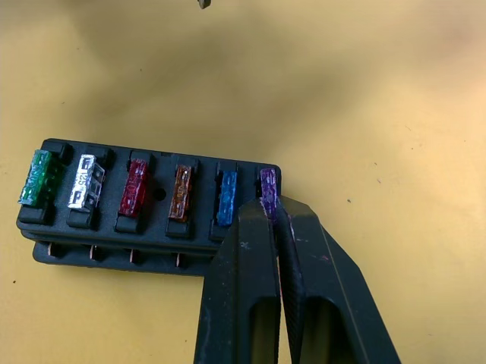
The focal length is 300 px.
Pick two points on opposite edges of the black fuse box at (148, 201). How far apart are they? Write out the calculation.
Actual size ≈ 4.9 cm
Edges: (140, 270), (155, 151)
Size in pixels = √((155 − 140)² + (270 − 151)²) = 120 px
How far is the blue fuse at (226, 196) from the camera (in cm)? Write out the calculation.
Actual size ≈ 2.1 cm
Edges: (223, 225), (230, 171)
Size in pixels = √((230 − 223)² + (225 − 171)²) = 54 px
Distance = focal length × actual size ÷ size in pixels = 300 × 2.1 ÷ 54 = 11.7 cm
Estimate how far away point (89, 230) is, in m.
0.107
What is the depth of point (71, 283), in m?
0.131
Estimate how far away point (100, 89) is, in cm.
15.7
